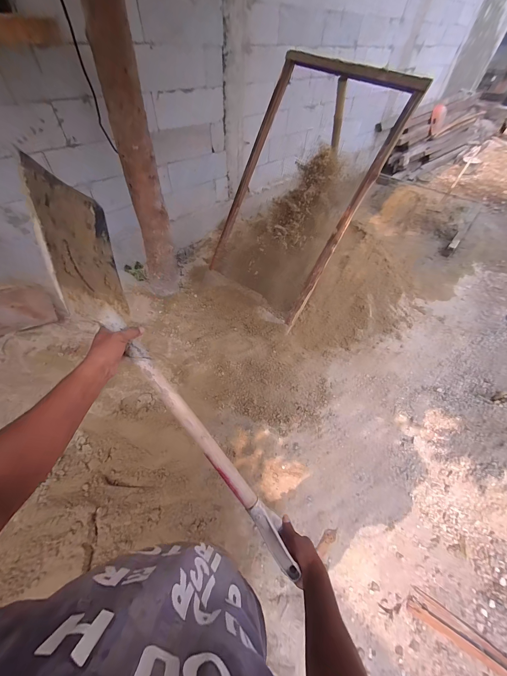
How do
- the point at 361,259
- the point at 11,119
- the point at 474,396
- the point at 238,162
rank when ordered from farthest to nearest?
the point at 238,162
the point at 361,259
the point at 474,396
the point at 11,119

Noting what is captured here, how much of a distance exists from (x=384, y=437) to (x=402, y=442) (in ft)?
0.34

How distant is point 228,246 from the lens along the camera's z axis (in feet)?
7.04

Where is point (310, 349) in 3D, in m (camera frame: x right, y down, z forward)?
(0.416, 0.082, 1.865)

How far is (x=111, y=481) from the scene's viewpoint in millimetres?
1244

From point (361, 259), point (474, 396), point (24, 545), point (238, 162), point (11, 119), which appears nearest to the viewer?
point (24, 545)

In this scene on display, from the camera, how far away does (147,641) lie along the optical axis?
0.23 meters

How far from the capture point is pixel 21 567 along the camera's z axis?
3.213 feet

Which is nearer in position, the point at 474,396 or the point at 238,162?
the point at 474,396

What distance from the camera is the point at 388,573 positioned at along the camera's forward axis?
121.4cm

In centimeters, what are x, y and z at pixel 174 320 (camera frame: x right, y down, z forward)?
(-56.6, -12.3, 183.0)

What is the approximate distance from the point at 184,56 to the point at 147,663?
2.64m

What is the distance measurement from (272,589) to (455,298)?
2568mm

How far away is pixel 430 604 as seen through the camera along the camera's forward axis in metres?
1.15

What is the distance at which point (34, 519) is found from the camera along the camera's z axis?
1.03m

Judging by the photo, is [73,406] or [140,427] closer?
[73,406]

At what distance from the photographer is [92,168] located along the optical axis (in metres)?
1.67

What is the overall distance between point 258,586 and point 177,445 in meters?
0.73

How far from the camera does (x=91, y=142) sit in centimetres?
158.4

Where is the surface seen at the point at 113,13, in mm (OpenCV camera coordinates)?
(-578, -1340, 1056)

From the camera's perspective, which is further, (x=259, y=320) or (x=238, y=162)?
(x=238, y=162)

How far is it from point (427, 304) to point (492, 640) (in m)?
2.05

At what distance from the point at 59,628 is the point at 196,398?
134.0cm
